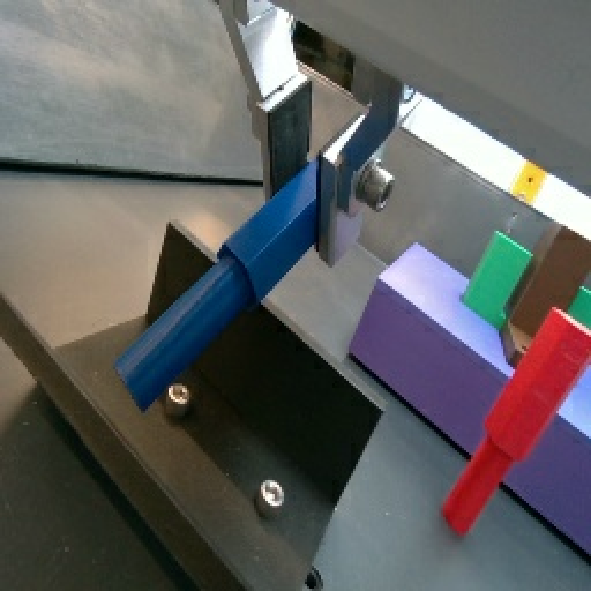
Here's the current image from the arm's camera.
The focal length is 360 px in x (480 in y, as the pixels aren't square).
Identify whichever of the spot at [77, 158] and the dark fixture seen at [255, 416] lies farther from the camera. the spot at [77, 158]
Identify whichever of the spot at [125, 72] and the spot at [234, 322] lies farther from the camera. the spot at [125, 72]
Identify whichever of the spot at [435, 287] and the spot at [234, 213] lies farther from the camera. the spot at [234, 213]
Identify whichever of the spot at [116, 208] and the spot at [204, 432] lies farther from the camera. the spot at [116, 208]
Could you work out the distance between the dark fixture seen at [255, 416] and the spot at [116, 208]? Use centimetres. approx. 18.7 centimeters
